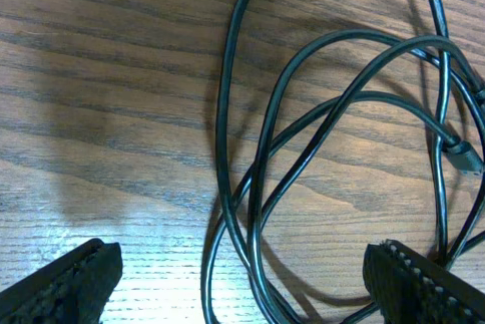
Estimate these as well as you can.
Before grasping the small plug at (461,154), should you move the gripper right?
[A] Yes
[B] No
A
